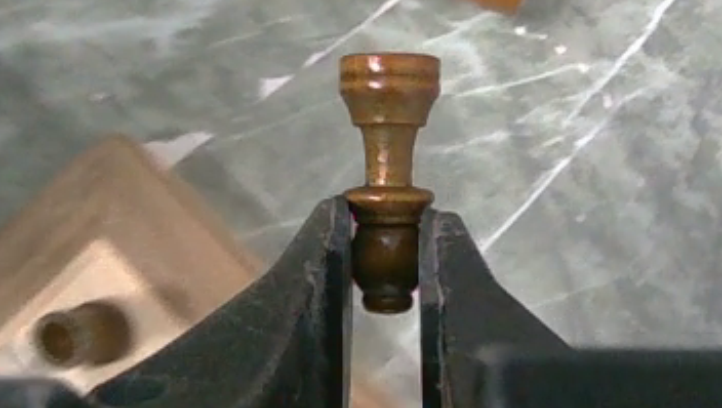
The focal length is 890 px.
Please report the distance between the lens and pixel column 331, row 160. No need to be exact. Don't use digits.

twenty-six centimetres

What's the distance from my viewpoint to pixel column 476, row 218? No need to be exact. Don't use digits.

twenty-six centimetres

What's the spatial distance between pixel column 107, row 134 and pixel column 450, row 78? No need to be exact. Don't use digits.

ten centimetres

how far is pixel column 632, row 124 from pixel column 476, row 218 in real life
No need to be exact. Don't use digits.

five centimetres

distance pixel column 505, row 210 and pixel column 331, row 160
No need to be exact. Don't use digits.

five centimetres

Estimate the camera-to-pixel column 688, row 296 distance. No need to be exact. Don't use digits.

twenty-six centimetres

